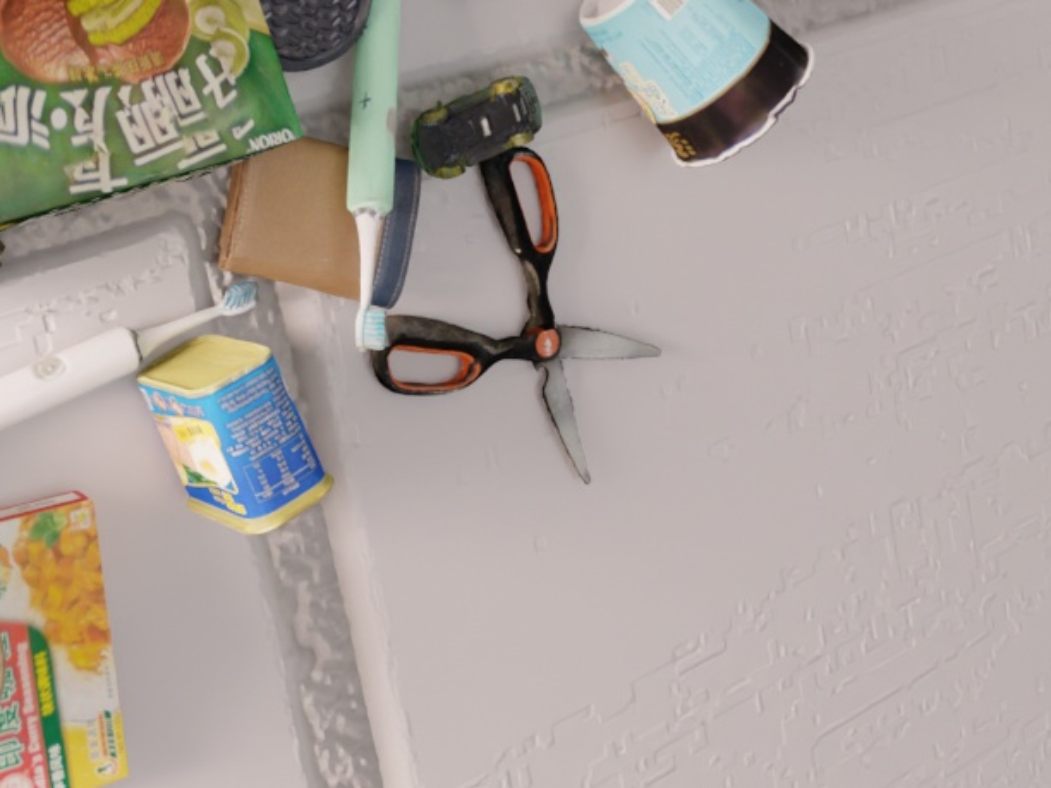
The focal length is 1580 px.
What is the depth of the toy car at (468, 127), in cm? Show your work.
Edge pixels: (412, 155), (538, 97)
True size across the line of sight ≈ 8.3 cm
Size in pixels = √((538 - 412)² + (155 - 97)²) = 139 px
Distance from the camera = focal length · true size / size in pixels = 1580 · 8.3 / 139 = 94.3 cm
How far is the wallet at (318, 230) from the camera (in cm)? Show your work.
Edge pixels: (228, 196), (412, 238)
True size across the line of sight ≈ 10.9 cm
Size in pixels = √((412 - 228)² + (238 - 196)²) = 189 px
Distance from the camera = focal length · true size / size in pixels = 1580 · 10.9 / 189 = 91.1 cm
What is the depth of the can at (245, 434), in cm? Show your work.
Edge pixels: (193, 338), (277, 528)
True size across the line of sight ≈ 11.1 cm
Size in pixels = √((277 - 193)² + (528 - 338)²) = 208 px
Distance from the camera = focal length · true size / size in pixels = 1580 · 11.1 / 208 = 84.3 cm
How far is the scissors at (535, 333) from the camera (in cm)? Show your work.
Edge pixels: (531, 150), (401, 394)
True size across the line of sight ≈ 17.3 cm
Size in pixels = √((531 - 401)² + (394 - 150)²) = 276 px
Distance from the camera = focal length · true size / size in pixels = 1580 · 17.3 / 276 = 99.0 cm
